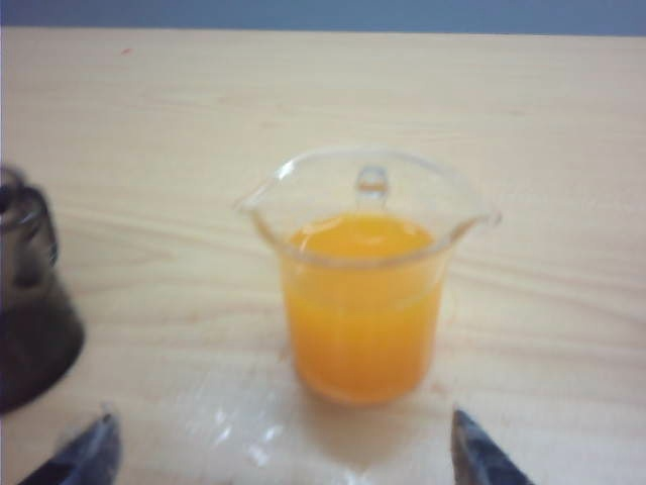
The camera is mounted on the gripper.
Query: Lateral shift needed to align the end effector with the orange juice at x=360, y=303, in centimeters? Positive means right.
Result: 1.7
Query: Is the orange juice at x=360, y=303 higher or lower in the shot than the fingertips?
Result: higher
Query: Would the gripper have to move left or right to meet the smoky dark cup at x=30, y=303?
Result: left
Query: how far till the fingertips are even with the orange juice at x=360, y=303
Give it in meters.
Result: 0.038
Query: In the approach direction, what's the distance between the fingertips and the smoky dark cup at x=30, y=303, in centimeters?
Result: 4.8
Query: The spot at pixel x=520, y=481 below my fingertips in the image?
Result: yes
